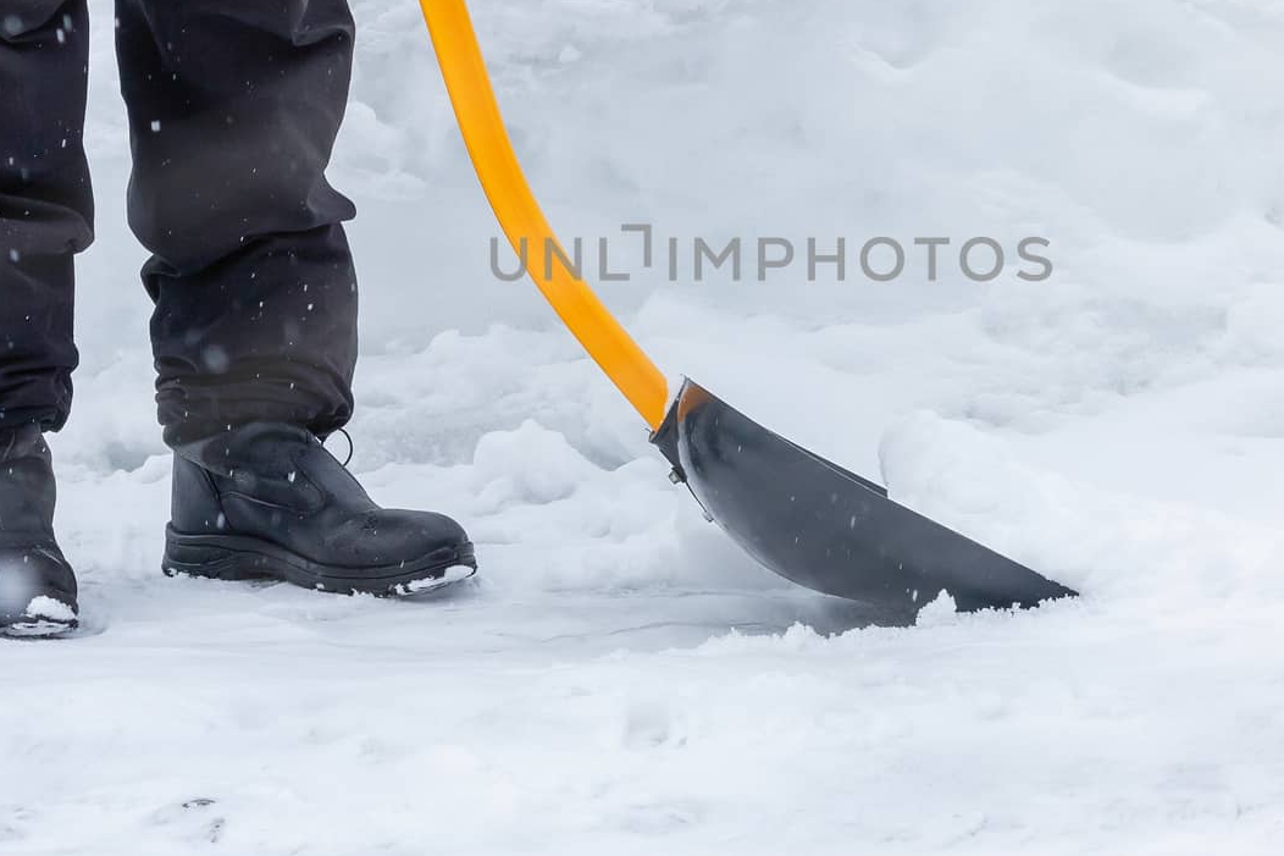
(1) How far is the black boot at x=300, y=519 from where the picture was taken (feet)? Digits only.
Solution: 6.9
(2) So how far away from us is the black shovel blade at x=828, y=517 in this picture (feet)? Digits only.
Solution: 6.1
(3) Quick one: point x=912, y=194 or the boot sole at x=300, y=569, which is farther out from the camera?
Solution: point x=912, y=194
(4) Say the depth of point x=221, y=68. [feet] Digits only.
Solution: 7.0
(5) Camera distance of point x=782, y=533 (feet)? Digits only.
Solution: 6.2
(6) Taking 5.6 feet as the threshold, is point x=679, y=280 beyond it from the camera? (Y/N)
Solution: Y
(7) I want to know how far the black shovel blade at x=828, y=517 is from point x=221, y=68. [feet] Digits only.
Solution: 2.5
